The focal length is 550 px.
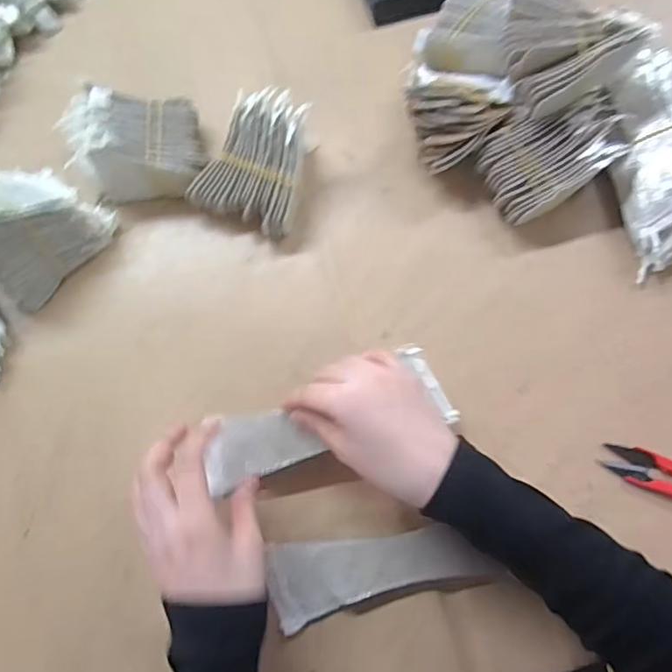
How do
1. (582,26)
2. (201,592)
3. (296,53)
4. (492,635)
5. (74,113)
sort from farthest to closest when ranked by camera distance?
(296,53) → (74,113) → (582,26) → (492,635) → (201,592)

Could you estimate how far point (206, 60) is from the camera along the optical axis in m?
0.556

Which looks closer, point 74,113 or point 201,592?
point 201,592

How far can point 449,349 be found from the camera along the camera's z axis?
0.457 meters

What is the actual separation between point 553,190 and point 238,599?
1.276 feet

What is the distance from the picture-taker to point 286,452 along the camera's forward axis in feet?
1.332

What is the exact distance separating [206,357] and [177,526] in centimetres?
15.9

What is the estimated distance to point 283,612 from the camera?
0.394 meters

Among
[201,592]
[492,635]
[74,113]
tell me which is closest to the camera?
[201,592]

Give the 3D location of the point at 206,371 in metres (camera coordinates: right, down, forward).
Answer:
(-0.106, 0.030, 0.460)

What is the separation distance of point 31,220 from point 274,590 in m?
0.340

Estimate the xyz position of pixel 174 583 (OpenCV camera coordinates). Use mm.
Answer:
(-97, 150, 331)

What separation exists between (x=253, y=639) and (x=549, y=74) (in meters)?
0.459

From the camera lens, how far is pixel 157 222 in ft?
1.673

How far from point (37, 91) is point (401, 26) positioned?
35.4 centimetres

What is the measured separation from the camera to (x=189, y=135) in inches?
19.67

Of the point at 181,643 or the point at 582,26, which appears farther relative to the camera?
the point at 582,26

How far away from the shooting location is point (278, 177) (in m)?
0.468

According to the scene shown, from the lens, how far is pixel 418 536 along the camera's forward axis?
398 millimetres

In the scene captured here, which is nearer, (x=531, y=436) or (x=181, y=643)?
(x=181, y=643)

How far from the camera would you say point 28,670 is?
38.7 cm

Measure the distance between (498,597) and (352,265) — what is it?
29.2 centimetres

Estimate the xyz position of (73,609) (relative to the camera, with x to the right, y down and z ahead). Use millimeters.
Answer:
(-192, 201, 403)
